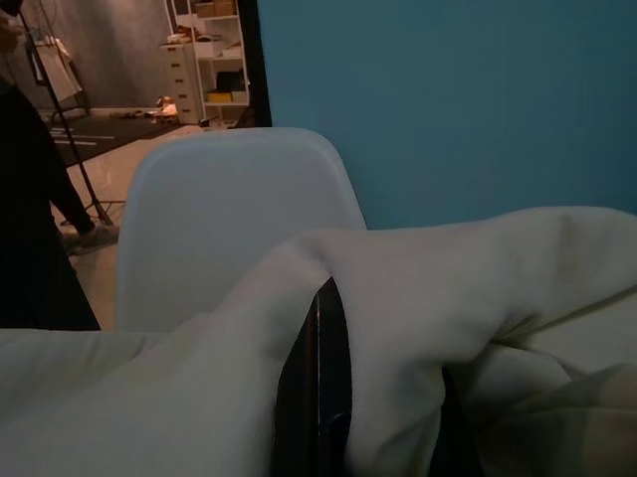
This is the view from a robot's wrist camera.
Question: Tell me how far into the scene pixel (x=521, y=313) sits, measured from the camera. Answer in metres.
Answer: Its depth is about 0.082 metres.

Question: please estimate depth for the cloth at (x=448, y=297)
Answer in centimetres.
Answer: Estimated at 7.2 centimetres.

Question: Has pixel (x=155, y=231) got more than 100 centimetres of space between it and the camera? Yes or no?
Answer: no

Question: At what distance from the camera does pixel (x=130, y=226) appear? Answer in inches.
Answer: Roughly 19.0 inches from the viewpoint.

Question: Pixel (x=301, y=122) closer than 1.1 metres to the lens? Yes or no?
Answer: yes

